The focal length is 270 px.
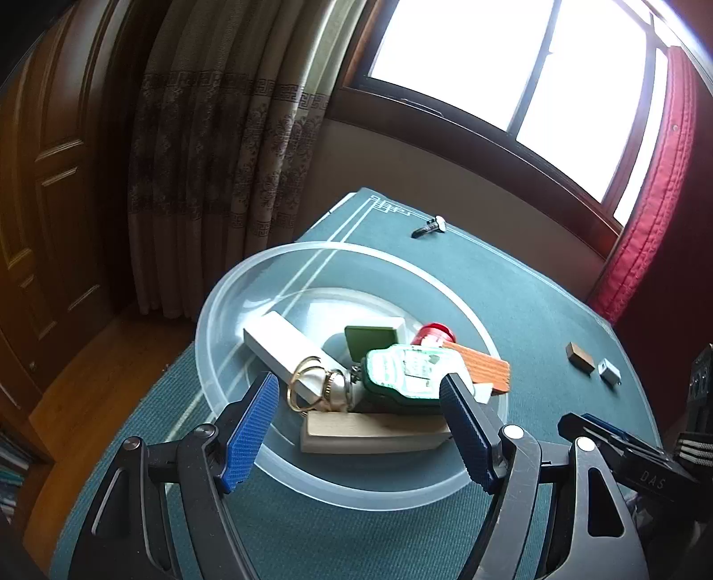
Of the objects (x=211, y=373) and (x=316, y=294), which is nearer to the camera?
(x=211, y=373)

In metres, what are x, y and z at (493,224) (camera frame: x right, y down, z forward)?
(0.415, -0.231, 0.731)

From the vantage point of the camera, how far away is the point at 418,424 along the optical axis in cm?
14.0

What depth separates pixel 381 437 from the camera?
0.130m

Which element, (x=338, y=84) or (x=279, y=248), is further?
(x=338, y=84)

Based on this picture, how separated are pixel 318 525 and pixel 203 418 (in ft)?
0.288

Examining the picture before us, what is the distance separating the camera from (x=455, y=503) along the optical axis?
13.2 cm

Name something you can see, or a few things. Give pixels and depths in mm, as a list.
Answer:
- green tin (410, 370): 143 mm
- red cap (434, 333): 208 mm
- orange block (479, 367): 179 mm
- long white box (285, 348): 169 mm
- pale wood block (369, 432): 129 mm

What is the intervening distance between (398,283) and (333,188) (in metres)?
0.624

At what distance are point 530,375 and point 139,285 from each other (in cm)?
112.3

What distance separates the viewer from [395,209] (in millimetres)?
504

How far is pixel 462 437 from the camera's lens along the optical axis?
0.082 metres

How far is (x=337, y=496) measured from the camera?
0.313 feet

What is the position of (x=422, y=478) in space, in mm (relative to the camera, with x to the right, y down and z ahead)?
(41, 109, 140)

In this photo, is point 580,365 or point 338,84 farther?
point 338,84

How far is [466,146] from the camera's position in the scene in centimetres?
63.5

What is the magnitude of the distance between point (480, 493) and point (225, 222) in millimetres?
874

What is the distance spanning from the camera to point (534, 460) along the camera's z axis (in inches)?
2.17
